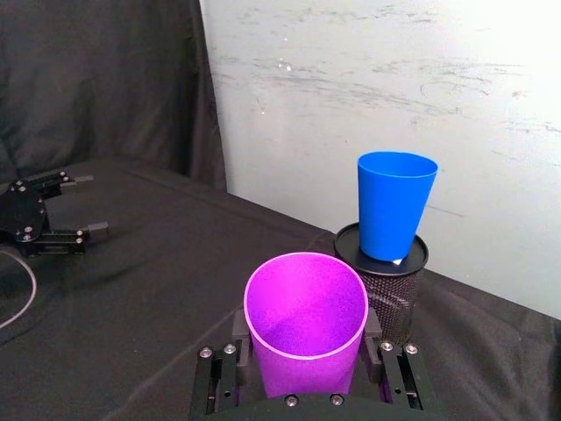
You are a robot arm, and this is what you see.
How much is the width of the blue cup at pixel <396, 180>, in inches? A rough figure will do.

2 inches

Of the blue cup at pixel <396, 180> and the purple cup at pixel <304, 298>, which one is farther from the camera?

the blue cup

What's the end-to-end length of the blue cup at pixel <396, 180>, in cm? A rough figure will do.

10 centimeters

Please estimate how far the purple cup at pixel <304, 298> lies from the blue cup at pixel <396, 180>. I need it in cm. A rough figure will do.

13 centimeters

